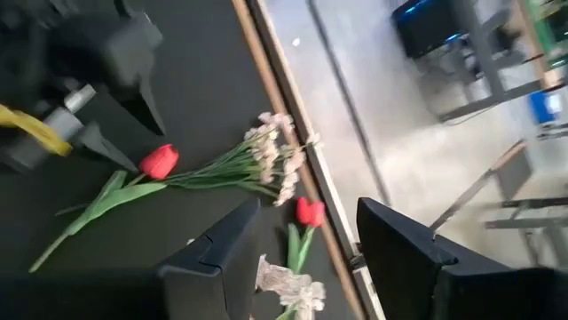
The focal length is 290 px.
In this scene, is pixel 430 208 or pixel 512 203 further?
pixel 512 203

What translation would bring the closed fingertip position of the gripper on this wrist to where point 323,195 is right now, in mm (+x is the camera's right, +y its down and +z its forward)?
(54, 47, 420)

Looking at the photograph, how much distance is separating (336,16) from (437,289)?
264.7 centimetres

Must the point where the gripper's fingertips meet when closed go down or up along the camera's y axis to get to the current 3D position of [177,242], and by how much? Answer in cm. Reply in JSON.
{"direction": "down", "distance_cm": 8.8}

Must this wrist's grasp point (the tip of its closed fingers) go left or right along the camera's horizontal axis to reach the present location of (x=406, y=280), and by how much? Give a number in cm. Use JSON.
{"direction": "right", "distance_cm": 1.9}

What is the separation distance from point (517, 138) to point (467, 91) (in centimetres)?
210.9

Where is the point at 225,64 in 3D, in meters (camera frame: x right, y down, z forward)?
(-0.103, -0.158, 0.477)

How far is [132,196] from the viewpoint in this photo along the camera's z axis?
328 mm

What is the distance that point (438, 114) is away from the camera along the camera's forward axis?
121.03 inches

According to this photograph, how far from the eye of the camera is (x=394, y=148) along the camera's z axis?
2427mm

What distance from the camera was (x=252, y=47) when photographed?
51.8cm

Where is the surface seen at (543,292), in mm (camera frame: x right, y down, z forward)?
(35, 18, 39)

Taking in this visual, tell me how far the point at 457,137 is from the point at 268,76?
3317 millimetres

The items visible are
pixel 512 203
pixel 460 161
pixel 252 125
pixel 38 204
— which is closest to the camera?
pixel 38 204

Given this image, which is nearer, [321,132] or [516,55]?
[321,132]

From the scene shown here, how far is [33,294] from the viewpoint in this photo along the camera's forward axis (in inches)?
1.33

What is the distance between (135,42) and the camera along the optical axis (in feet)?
0.681

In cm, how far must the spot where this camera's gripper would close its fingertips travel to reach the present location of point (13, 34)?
23.5

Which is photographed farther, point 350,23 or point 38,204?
point 350,23

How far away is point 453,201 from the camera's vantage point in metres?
2.820

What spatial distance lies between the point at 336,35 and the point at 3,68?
2.394 meters

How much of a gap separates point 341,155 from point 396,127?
807 mm

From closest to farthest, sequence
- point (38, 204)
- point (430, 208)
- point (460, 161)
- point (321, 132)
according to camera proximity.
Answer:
point (38, 204), point (321, 132), point (430, 208), point (460, 161)

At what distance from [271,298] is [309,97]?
166.5cm

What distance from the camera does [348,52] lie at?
2.359 metres

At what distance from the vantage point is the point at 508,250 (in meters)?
3.257

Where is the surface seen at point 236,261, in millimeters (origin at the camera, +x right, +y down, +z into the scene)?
(-12, 24, 67)
